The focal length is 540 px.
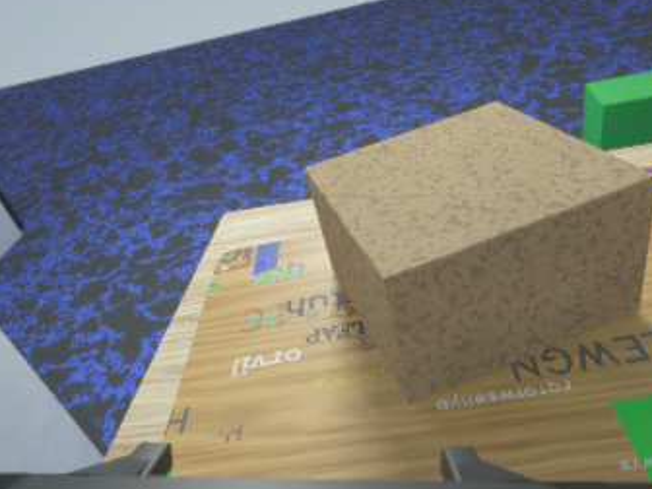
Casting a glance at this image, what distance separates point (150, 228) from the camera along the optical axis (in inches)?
75.29

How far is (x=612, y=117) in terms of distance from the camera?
1.39 metres

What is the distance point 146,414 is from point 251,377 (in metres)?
0.06

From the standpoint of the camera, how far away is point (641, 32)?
94.32 inches

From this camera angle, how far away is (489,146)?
288 mm

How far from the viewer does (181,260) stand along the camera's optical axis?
1.67 m

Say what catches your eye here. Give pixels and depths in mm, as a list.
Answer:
- box (482, 243): 219 mm

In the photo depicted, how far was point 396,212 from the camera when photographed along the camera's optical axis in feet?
0.83

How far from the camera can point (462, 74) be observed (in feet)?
8.13

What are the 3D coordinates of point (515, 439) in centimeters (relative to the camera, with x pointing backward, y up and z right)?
(-22.5, -8.5, 8.2)

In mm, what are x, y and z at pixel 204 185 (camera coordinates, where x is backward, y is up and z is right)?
(-2117, 222, -473)

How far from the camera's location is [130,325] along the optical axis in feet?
4.72

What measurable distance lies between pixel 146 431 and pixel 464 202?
0.20 m

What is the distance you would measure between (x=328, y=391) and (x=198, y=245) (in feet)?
4.94
